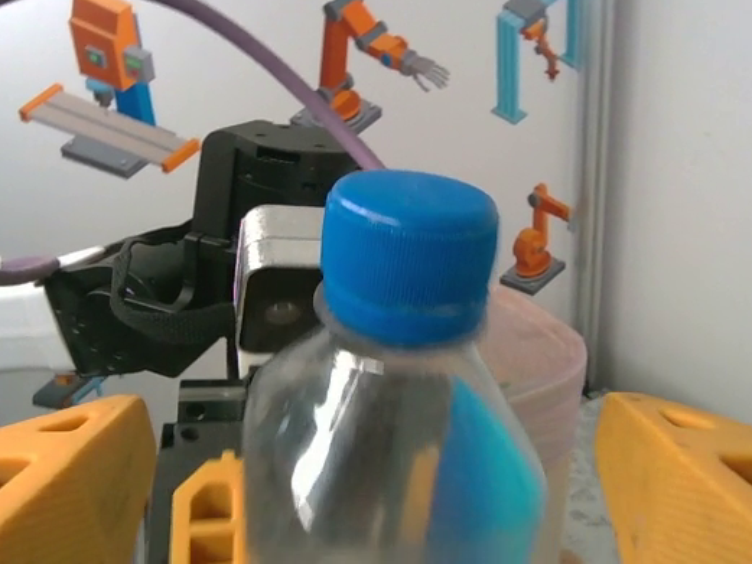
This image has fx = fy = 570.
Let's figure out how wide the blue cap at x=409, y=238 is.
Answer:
3 centimeters
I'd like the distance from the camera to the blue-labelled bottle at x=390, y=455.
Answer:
8 centimeters
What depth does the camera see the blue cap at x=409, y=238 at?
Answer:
8 centimeters
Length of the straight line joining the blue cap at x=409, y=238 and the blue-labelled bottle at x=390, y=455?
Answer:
3 centimeters
